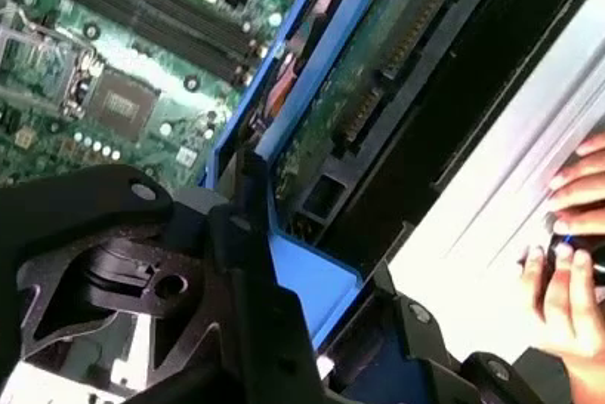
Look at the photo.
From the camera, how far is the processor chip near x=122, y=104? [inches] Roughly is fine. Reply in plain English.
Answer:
It's roughly 17 inches from the lens.
